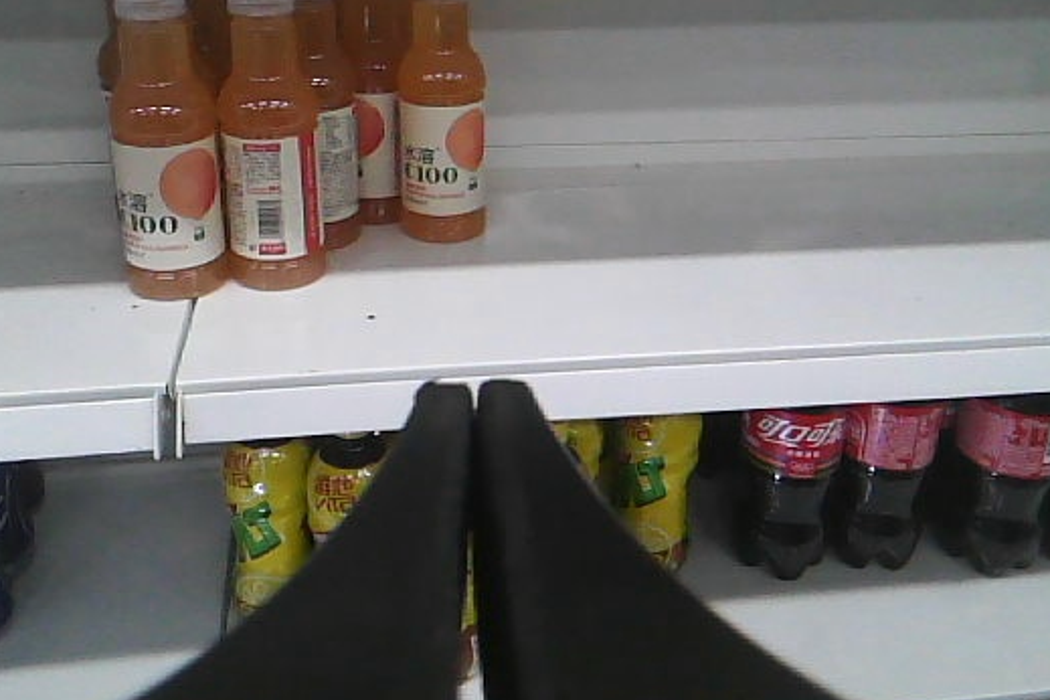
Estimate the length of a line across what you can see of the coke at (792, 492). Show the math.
Physical size ≈ 6.0 cm
Endpoints: (744, 491), (823, 494)
Apparent size = sqrt((823 - 744)^2 + (494 - 491)^2) = 79 px
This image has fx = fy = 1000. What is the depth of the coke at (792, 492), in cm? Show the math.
Depth = focal length * physical size / apparent size = 1000 * 6.0 / 79 = 75.9 cm
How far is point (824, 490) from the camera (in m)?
0.812
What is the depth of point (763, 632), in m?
0.784
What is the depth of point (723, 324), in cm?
62.7
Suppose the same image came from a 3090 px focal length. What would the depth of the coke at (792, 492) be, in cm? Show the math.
Depth = focal length * physical size / apparent size = 3090 * 6.0 / 79 = 234.7 cm
